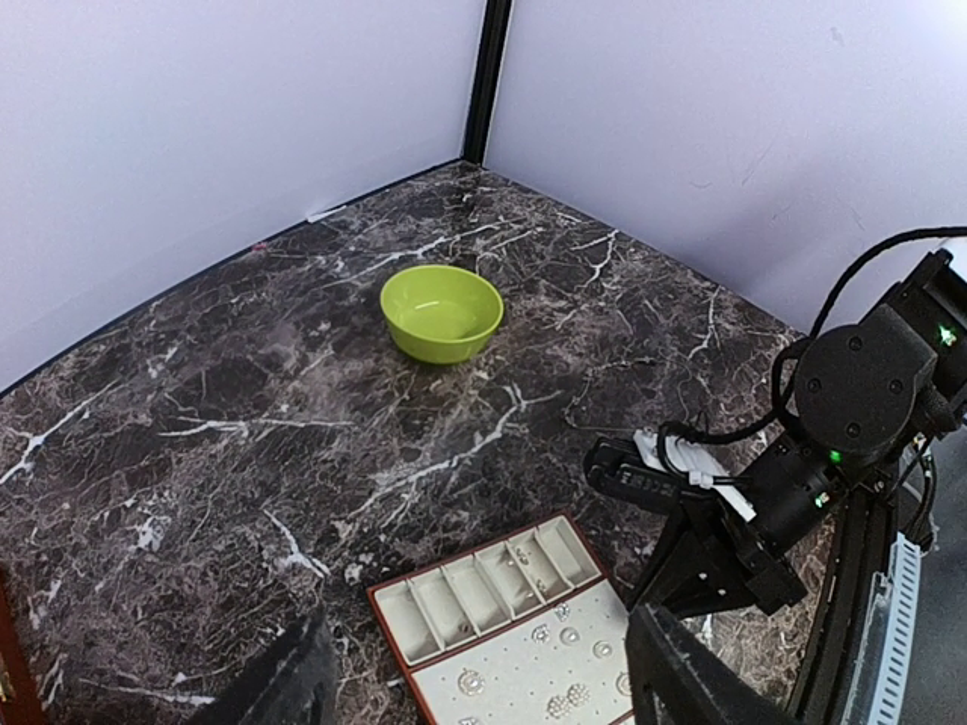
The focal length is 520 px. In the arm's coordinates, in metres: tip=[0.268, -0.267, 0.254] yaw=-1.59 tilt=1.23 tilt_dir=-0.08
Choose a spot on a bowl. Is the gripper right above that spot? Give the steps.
Bowl: pixel (444, 310)
Where the gripper would land: below the image
Error right in the image ≈ 0.003 m
Error up in the image ≈ 0.387 m
Image right, in the arm's axes = (cos(yaw), sin(yaw)) = (cos(-1.59), sin(-1.59)) = (-0.019, -1.000)
Image up, in the arm's axes = (-sin(yaw), cos(yaw)) = (1.000, -0.019)
Move = error right · image right + error up · image up = 0.003 · (-0.019, -1.000) + 0.387 · (1.000, -0.019) = (0.387, -0.010) m
Target = tip + move = (0.268, -0.267) + (0.387, -0.010) = (0.655, -0.277) m
Length of the move = √(0.387² + (-0.010)²) = 0.387 m
Lined up (within 0.02 m)? 0.387 ≥ 0.02, so no
